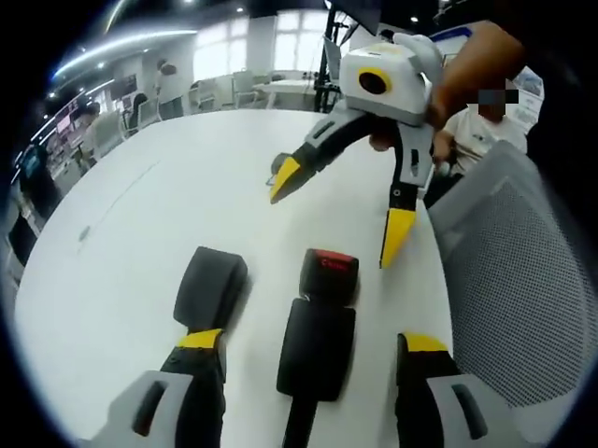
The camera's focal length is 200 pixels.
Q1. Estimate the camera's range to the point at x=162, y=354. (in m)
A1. 0.119 meters

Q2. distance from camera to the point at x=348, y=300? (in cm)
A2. 15.8 centimeters

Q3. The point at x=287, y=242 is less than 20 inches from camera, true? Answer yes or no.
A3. yes

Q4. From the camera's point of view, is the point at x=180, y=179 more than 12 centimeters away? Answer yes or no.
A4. yes

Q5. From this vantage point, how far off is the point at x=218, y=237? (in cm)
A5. 21.3 centimeters

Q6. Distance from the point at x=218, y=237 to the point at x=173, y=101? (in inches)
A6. 149.9 inches

